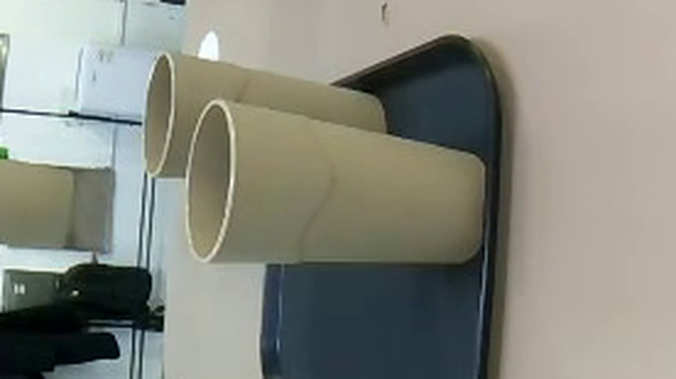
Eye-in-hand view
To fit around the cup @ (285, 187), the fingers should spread 3 inches.
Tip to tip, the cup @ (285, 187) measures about 7 inches.
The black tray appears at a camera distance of 24 inches.
